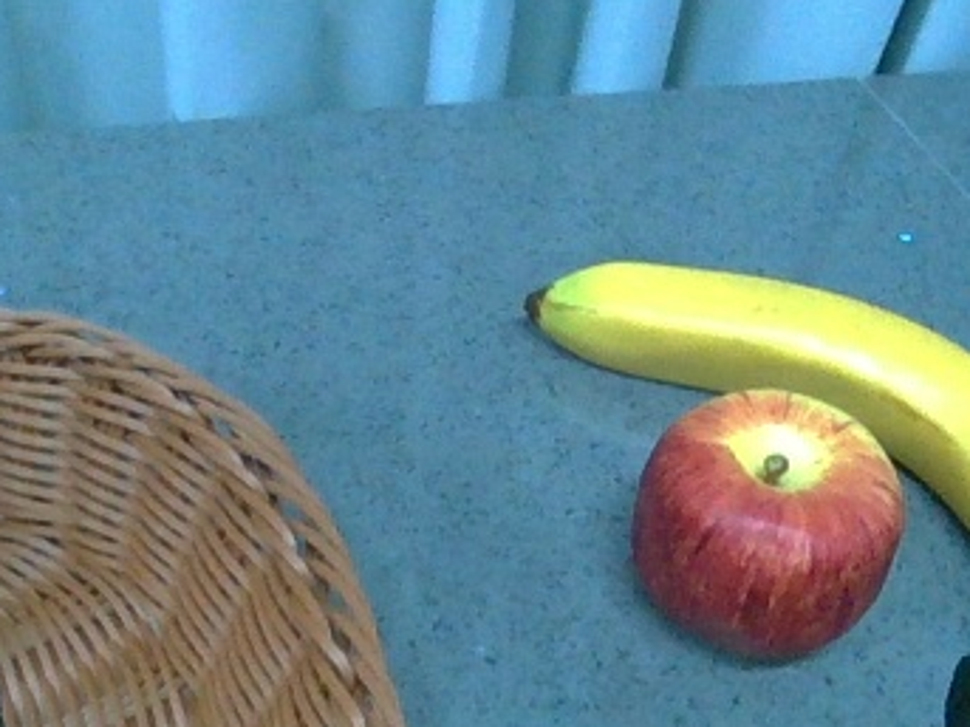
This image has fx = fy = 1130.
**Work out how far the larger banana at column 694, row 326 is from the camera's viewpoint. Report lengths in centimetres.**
37.5 cm.

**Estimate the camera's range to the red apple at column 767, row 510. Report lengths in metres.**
0.279 m.

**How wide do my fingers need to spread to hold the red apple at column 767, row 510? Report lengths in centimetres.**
6.5 cm.

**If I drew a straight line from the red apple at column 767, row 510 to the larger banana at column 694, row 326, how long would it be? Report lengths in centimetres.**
11.1 cm.

